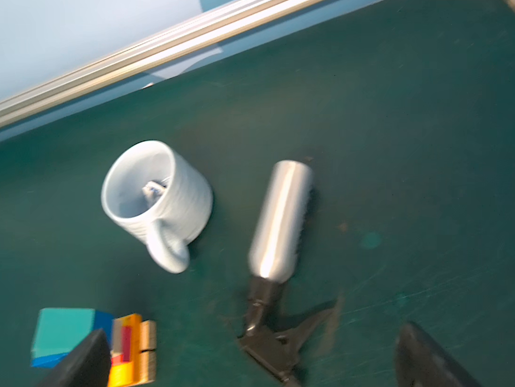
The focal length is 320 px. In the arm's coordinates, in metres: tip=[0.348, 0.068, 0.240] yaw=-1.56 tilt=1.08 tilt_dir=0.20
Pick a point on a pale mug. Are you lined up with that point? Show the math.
Pale mug: pixel (176, 200)
Spot straight below the gripper: (327, 371)
Offset right in the picture ≈ -0.125 m
Offset up in the picture ≈ 0.141 m
Picture right, in the arm's axes = (cos(yaw), sin(yaw)) = (cos(-1.56), sin(-1.56)) = (0.011, -1.000)
Picture up, in the arm's axes = (-sin(yaw), cos(yaw)) = (1.000, 0.011)
Move = offset right * picture right + offset up * picture up = -0.125 * (0.011, -1.000) + 0.141 * (1.000, 0.011) = (0.140, 0.127) m
Goal = tip + move = (0.348, 0.068) + (0.140, 0.127) = (0.488, 0.195) m
Distance to move = sqrt(0.140^2 + 0.127^2) = 0.189 m
Lined up (within 0.02 m)? 0.189 >= 0.02, so no
